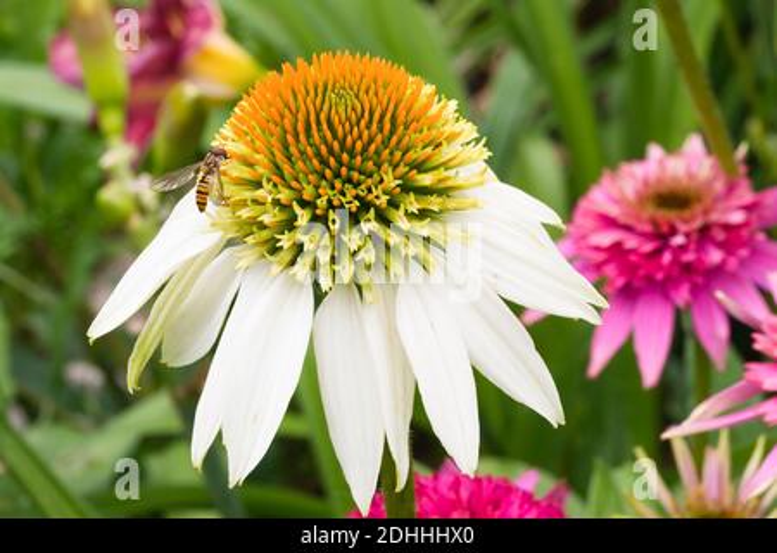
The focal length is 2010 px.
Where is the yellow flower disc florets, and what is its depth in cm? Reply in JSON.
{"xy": [344, 165], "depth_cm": 26.3}
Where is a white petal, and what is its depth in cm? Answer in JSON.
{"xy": [349, 391], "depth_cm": 24.6}
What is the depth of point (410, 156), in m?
0.261
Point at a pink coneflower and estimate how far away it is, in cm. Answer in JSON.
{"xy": [479, 496], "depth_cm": 28.9}
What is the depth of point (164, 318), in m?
0.254
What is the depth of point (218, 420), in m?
0.244
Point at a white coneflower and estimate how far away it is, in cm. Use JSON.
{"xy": [354, 261], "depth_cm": 25.6}
